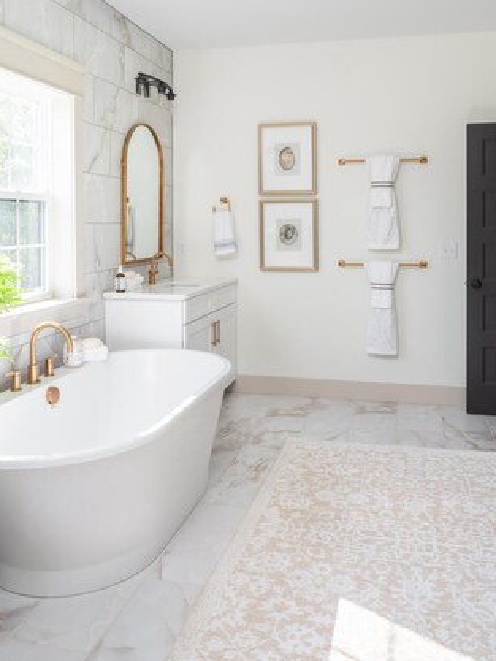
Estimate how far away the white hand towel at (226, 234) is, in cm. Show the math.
Edges: (221, 206), (226, 257)
True size ≈ 38.6 cm
Apparent size = sqrt((226 - 221)^2 + (257 - 206)^2) = 51 px
Focal length ≈ 660 px
Depth = focal length * true size / apparent size = 660 * 38.6 / 51 = 499.5 cm
